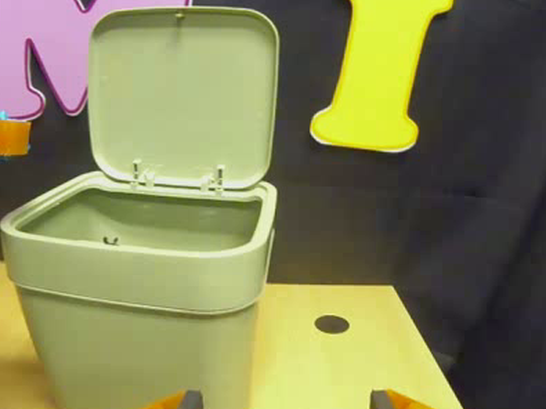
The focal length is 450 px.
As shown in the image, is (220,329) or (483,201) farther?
(483,201)

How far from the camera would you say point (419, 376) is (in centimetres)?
53.8

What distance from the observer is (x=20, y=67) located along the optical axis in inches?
21.35

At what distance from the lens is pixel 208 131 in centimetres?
43.9

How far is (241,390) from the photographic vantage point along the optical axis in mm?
320

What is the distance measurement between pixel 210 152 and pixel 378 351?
39.9 centimetres

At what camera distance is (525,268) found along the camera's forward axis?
2.258 ft

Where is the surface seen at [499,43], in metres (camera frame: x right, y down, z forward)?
(0.336, -0.276, 0.562)

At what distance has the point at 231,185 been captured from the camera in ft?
1.50

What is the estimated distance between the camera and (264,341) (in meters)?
0.61

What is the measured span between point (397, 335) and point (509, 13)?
589mm

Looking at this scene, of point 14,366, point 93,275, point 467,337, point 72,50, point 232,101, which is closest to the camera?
point 93,275

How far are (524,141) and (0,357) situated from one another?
0.88 metres

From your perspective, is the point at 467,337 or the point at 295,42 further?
the point at 467,337

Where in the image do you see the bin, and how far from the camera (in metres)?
(141, 308), 0.282 metres

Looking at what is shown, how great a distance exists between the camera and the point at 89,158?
62.1cm

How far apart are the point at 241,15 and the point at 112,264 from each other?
0.28 m

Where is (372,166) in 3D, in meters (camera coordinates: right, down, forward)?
(0.150, -0.065, 0.657)
